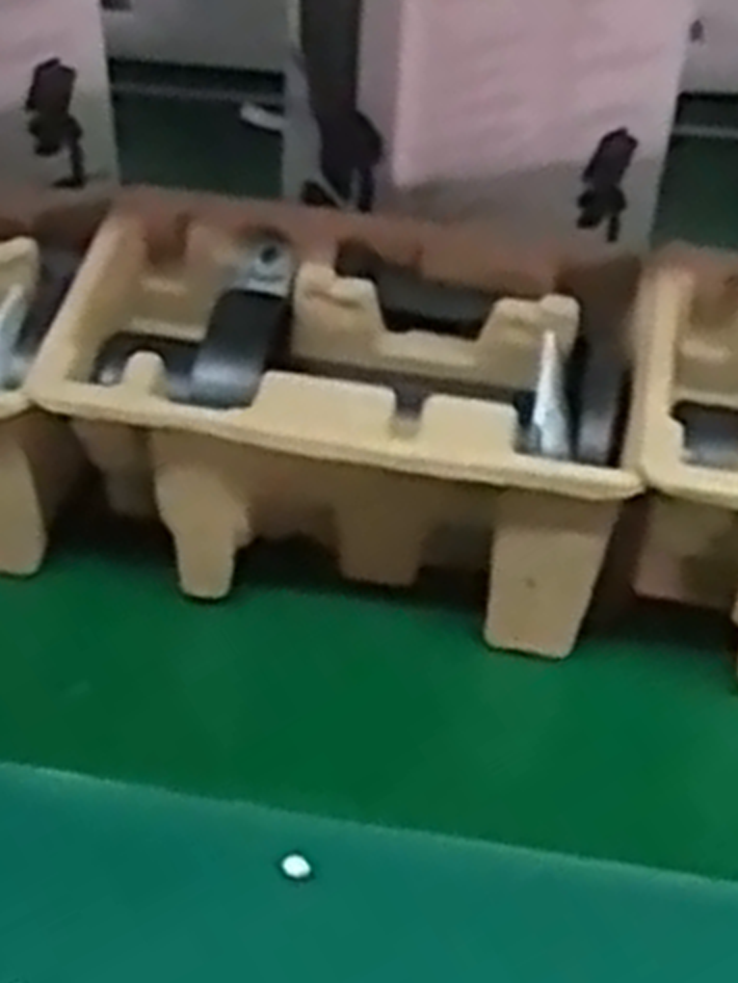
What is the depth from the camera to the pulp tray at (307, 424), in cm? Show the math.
Edge pixels: (28, 381), (637, 494)
True span parallel to the image plane ≈ 25.2 cm
Apparent span = √((637 - 28)² + (494 - 381)²) = 619 px
Focal length ≈ 1580 px
Distance from the camera = focal length · true span / apparent span = 1580 · 25.2 / 619 = 64.3 cm
